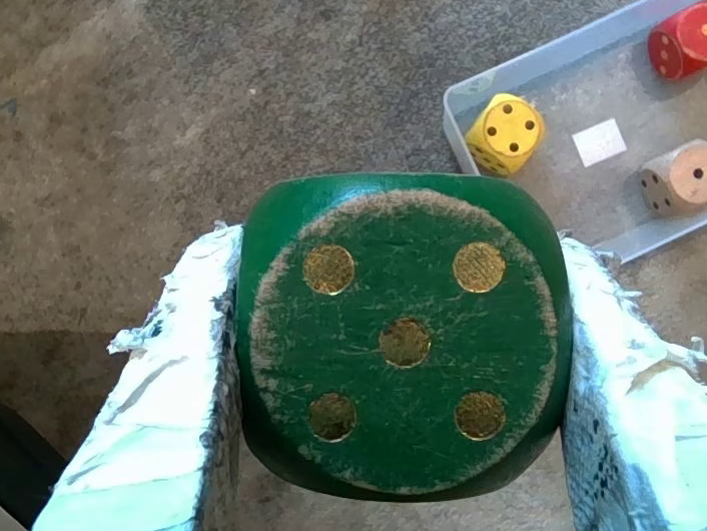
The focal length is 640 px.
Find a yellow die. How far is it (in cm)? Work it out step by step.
Location: (503, 136)
Opposite edges: (480, 116), (530, 154)
Size in the image = sqrt((530 - 480)^2 + (154 - 116)^2) = 63 px
Physical size ≈ 5.1 cm
Distance from the camera = focal length * physical size / size in the image = 640 * 5.1 / 63 = 51.8 cm
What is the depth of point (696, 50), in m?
0.518
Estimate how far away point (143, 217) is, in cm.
57.3
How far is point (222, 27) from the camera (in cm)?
56.7
